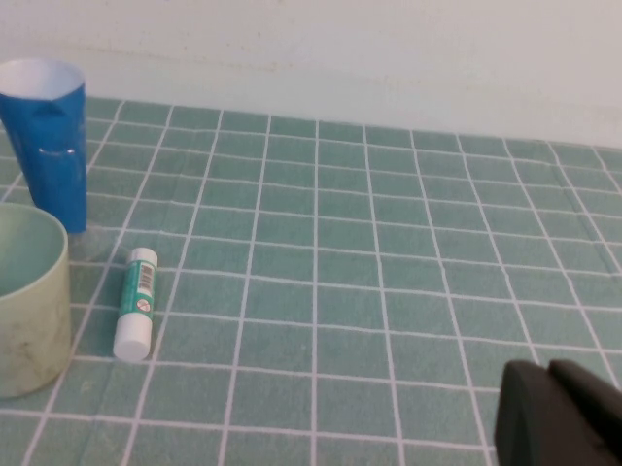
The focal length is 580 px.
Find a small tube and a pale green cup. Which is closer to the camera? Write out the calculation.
Small tube: at (132, 337), depth ≈ 33.0 cm
Pale green cup: at (35, 325), depth ≈ 27.7 cm
Comparison: 27.7 < 33.0
Closer to the camera: pale green cup
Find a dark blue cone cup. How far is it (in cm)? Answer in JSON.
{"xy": [42, 89], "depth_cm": 35.0}
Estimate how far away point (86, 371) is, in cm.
32.9
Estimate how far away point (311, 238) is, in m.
0.446
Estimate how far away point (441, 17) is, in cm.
53.2
